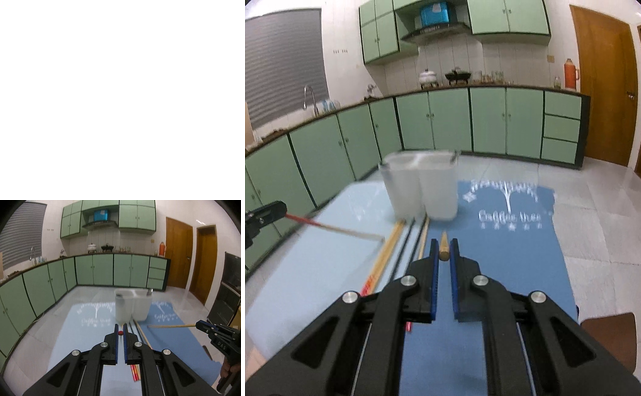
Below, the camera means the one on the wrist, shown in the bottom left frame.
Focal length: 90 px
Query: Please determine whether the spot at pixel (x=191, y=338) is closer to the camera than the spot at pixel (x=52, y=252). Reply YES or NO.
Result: YES
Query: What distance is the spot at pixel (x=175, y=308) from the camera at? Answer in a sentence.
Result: I'd estimate 1.41 m.
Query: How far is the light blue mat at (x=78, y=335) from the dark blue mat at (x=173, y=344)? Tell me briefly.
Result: ~0.36 m
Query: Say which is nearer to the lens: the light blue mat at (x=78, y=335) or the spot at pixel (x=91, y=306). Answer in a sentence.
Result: I'd say the light blue mat at (x=78, y=335).
